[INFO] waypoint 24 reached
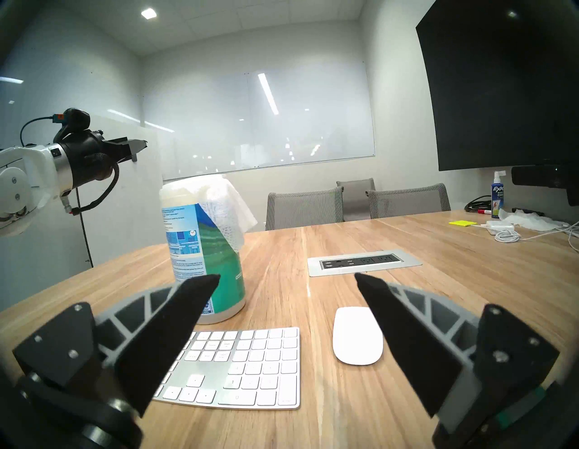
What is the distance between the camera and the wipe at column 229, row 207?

Along the camera's viewing axis, the wipe at column 229, row 207 is 1.0 ft out.

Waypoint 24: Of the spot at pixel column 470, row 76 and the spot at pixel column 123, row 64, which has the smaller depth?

Comparing the spot at pixel column 470, row 76 and the spot at pixel column 123, row 64, the smaller distance from the camera belongs to the spot at pixel column 470, row 76.

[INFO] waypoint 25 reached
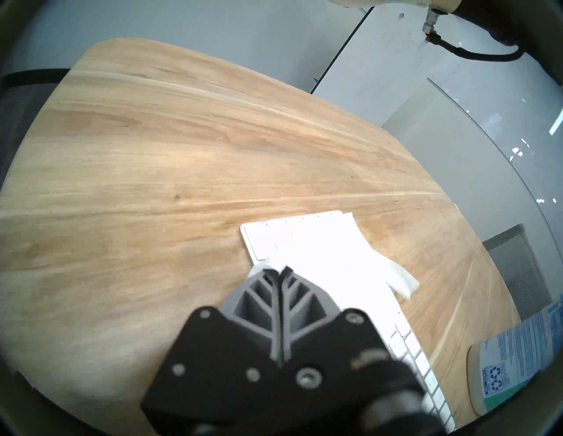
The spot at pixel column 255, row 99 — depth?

In this image, the depth of the spot at pixel column 255, row 99 is roughly 1.0 ft.

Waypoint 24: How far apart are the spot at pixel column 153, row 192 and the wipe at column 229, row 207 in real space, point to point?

The distance of the spot at pixel column 153, row 192 from the wipe at column 229, row 207 is about 8.6 ft.

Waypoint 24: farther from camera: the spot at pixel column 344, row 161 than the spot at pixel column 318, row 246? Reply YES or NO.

YES

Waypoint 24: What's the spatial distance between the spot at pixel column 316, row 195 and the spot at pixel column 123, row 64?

Straight-line distance, the spot at pixel column 316, row 195 to the spot at pixel column 123, row 64: 10.1 ft.

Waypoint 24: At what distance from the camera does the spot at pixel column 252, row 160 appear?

The distance from the camera to the spot at pixel column 252, row 160 comes out to 9.0 ft.

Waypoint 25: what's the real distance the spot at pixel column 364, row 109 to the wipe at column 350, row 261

The vector from the spot at pixel column 364, row 109 to the wipe at column 350, row 261 has a length of 7.7 ft.

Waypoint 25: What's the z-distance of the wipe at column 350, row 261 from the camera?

Looking through the camera, the wipe at column 350, row 261 is about 0.6 ft away.

